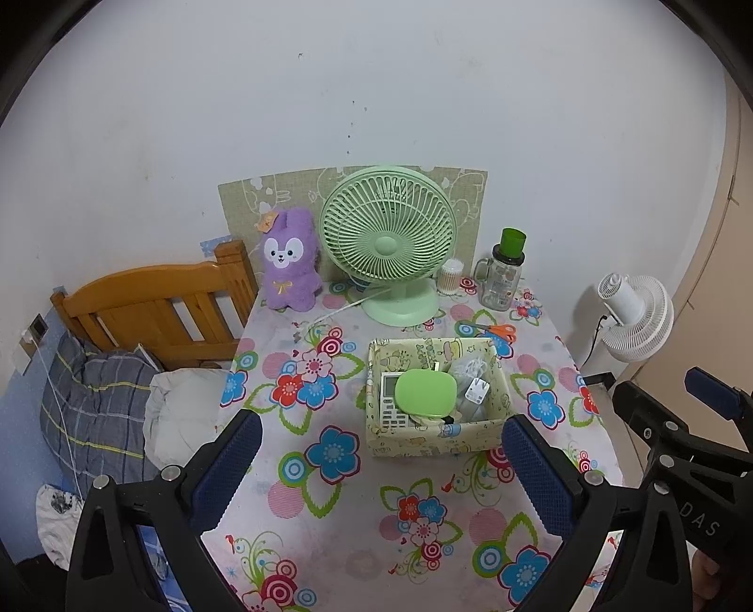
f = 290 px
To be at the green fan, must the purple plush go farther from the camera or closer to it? closer
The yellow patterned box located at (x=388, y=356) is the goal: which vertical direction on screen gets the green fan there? down
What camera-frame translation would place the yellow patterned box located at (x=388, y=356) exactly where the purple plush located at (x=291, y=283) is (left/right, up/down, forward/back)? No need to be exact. left 202 mm; up 140 mm; forward 133 mm
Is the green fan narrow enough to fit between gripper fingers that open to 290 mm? yes
